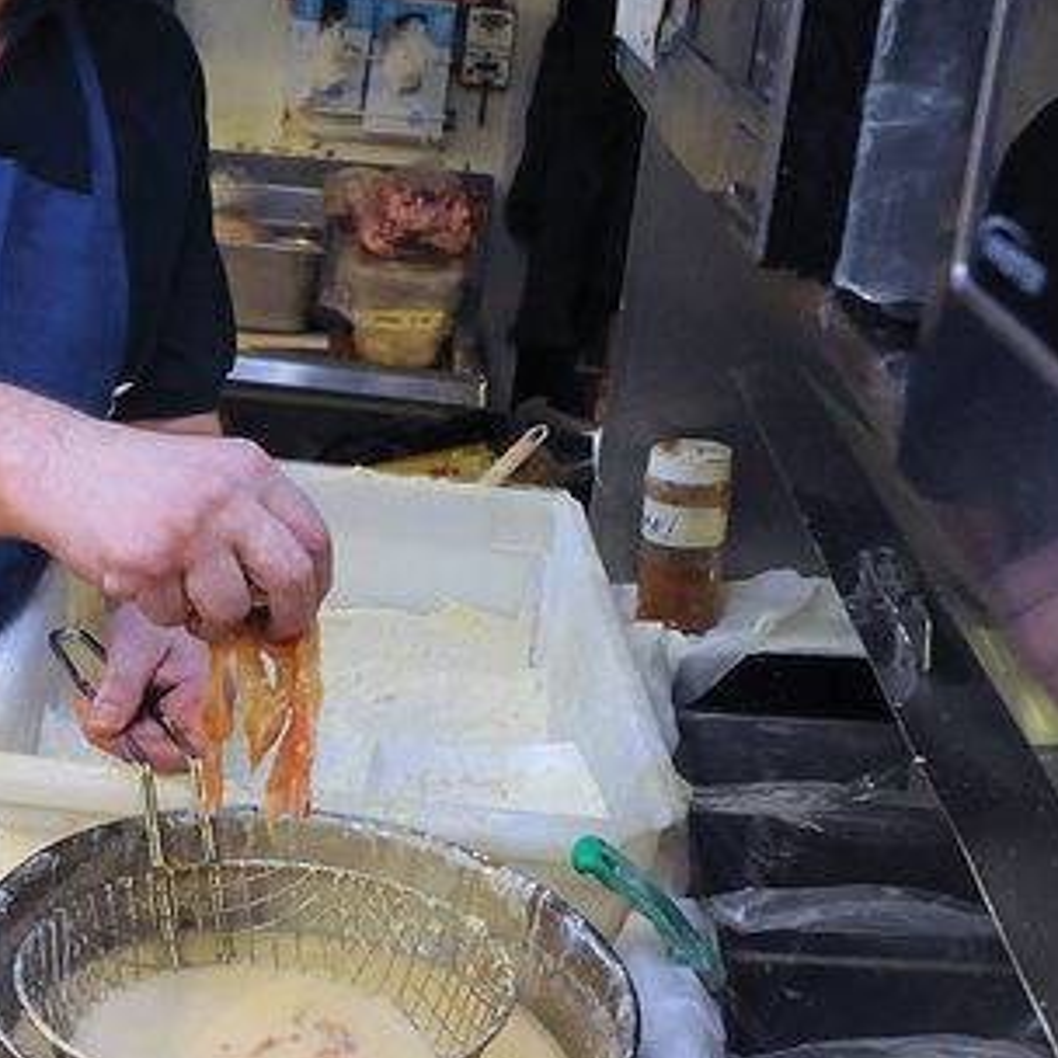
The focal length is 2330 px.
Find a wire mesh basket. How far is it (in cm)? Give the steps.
Position in the image: (269, 937)
Edges: (15, 958), (502, 1024)
Size in the image = sqrt((502 - 15)**2 + (1024 - 958)**2) = 491 px
Real size ~ 29.0 cm
Distance from the camera = focal length * real size / size in the image = 2330 * 29.0 / 491 = 137.6 cm
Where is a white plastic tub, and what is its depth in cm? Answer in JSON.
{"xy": [412, 718], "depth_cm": 176.1}
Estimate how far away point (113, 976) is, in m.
1.357
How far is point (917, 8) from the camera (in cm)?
107.6
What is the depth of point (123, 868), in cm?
137.8
